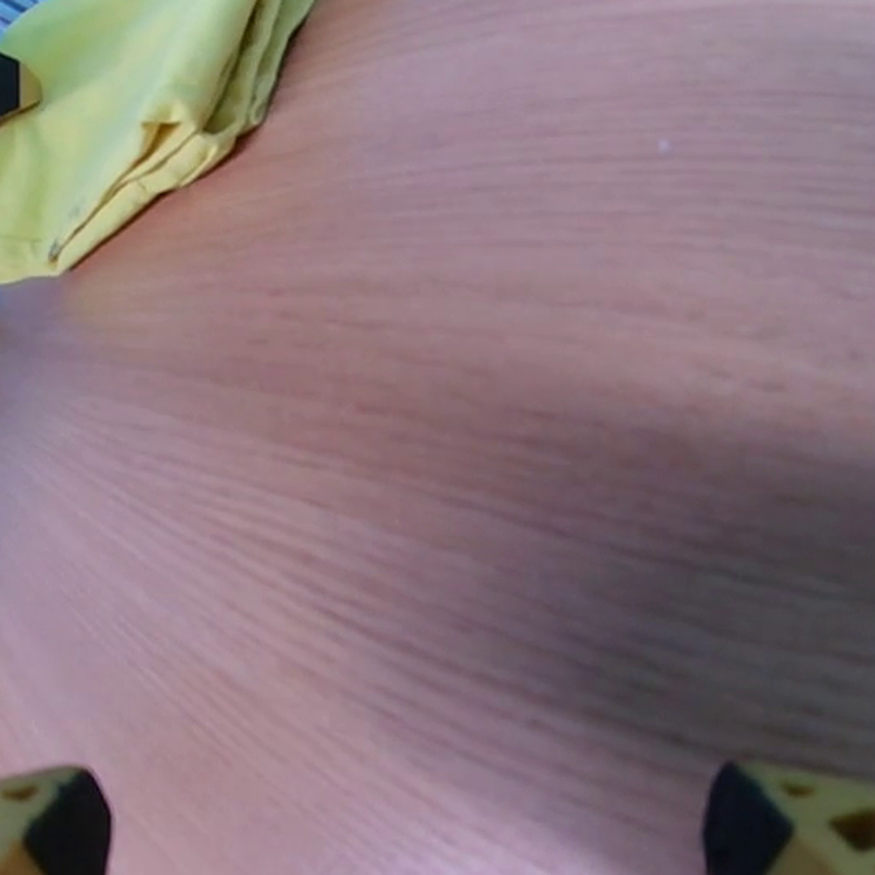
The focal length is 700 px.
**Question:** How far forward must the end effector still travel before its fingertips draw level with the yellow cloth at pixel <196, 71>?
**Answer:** 25.7 centimetres or so.

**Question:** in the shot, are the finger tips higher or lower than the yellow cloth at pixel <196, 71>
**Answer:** The finger tips are lower in the shot.

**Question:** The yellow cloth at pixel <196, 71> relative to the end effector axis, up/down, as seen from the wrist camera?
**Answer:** About 12.3 centimetres up.

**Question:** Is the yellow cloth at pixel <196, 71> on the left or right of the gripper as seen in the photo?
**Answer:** Confirmed: left.

